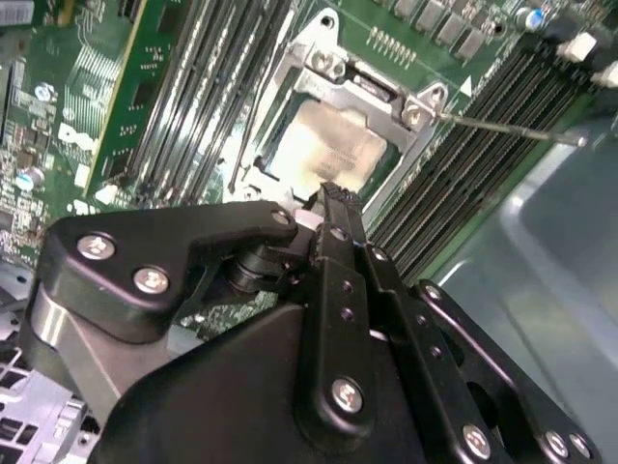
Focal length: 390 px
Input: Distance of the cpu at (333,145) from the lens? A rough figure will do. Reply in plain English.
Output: The distance between the lens and the cpu at (333,145) is 17 cm.
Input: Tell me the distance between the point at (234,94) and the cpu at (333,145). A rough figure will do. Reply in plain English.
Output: The vector from the point at (234,94) to the cpu at (333,145) has a length of 5 cm.
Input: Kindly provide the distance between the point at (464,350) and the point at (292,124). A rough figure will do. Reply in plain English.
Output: The direct distance between the point at (464,350) and the point at (292,124) works out to 11 cm.
